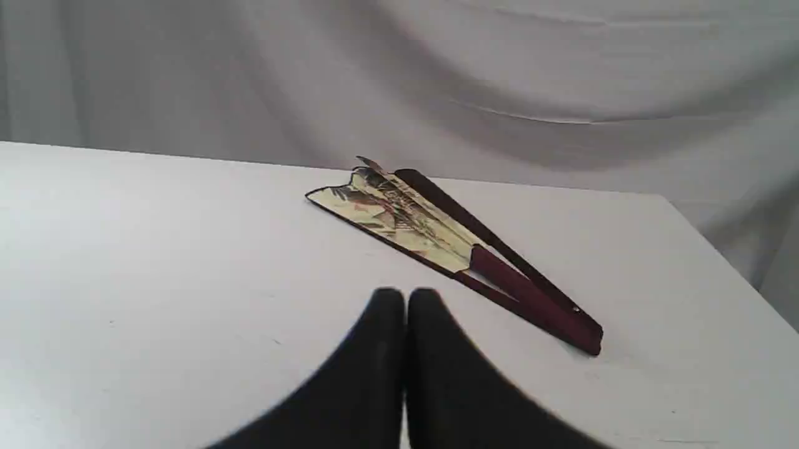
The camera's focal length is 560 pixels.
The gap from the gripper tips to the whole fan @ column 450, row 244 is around 414 mm.
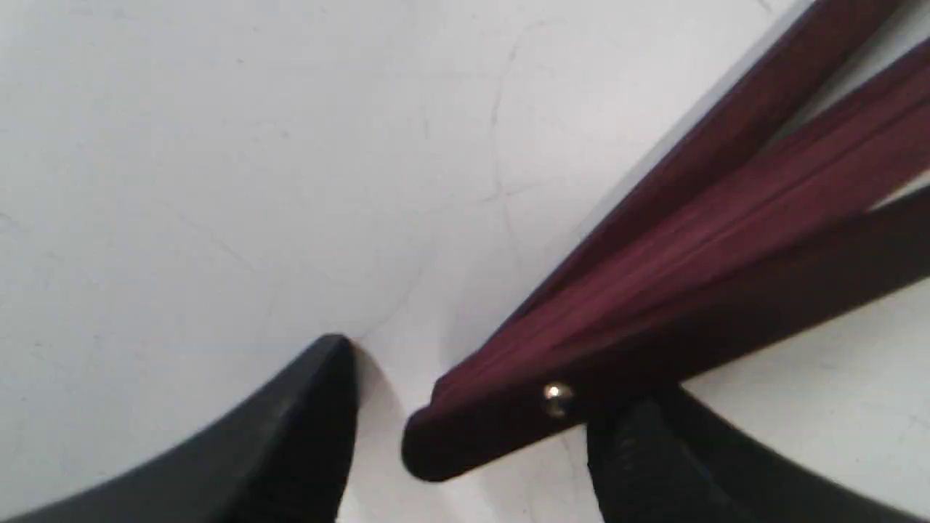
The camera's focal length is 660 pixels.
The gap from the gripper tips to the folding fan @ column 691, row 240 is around 51 mm.
